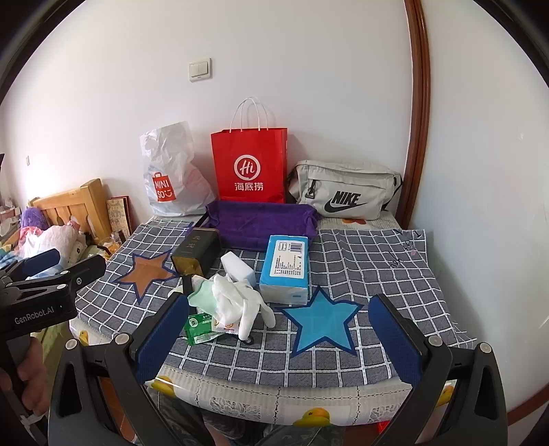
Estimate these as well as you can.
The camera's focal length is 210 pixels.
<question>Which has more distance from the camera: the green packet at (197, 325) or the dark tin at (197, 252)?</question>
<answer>The dark tin.</answer>
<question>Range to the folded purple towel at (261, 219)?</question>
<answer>67.1 cm.</answer>
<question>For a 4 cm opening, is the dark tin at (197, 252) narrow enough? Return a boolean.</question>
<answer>False</answer>
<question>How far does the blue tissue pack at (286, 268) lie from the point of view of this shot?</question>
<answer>40.7 cm.</answer>
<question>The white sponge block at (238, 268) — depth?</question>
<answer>41.7 cm.</answer>
